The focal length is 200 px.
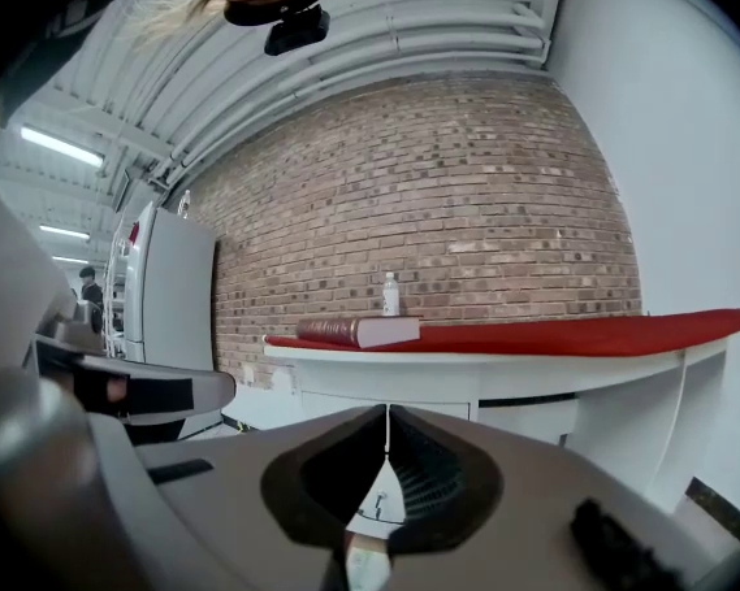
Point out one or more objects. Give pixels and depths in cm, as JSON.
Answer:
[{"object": "desk", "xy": [488, 368], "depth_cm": 25.5}]

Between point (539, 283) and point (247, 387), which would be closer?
point (539, 283)

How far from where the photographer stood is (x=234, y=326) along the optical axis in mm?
1237

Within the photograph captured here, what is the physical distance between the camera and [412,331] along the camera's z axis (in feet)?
1.115

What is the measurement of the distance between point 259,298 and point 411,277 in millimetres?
941

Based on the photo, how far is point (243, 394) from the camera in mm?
1154

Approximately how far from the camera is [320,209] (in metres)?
1.079

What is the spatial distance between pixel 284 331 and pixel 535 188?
1530 millimetres

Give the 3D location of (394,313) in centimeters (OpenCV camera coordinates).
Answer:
(9.5, 7.0, 74.5)

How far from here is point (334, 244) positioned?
3.349ft

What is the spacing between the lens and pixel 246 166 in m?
1.420

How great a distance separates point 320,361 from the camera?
1.100ft

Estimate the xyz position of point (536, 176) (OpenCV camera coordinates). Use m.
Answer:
(0.817, -0.625, 0.713)

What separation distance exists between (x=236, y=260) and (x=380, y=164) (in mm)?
1160

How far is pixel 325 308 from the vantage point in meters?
1.001

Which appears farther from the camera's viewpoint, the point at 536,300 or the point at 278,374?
the point at 278,374

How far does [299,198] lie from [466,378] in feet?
4.239

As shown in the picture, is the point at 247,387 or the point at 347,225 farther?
the point at 247,387
